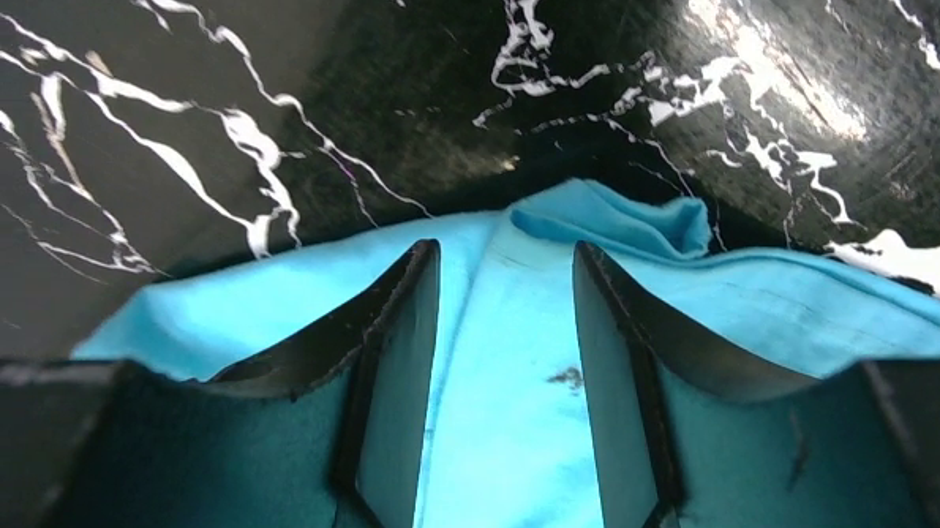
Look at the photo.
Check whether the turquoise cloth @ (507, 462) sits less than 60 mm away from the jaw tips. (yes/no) No.
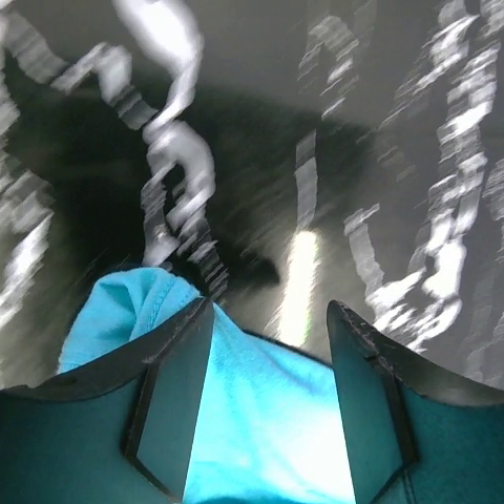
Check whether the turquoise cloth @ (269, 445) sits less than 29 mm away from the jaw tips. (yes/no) No.
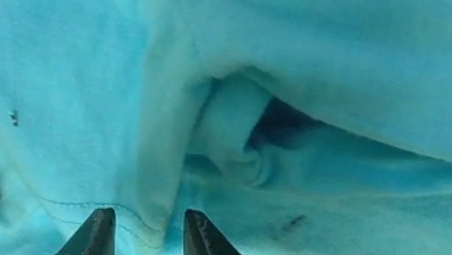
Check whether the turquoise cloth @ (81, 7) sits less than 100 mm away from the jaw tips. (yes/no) Yes.
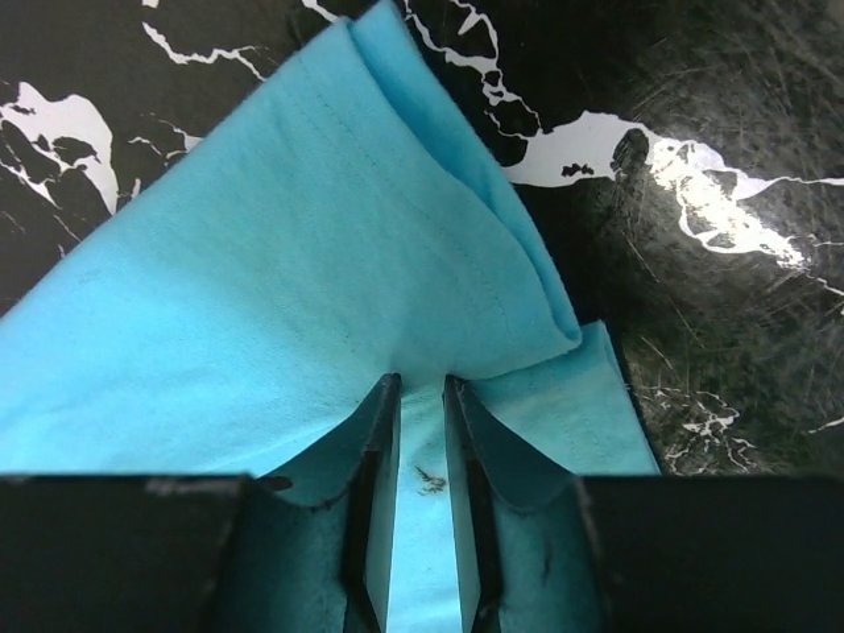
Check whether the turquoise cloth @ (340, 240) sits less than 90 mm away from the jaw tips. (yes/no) Yes.
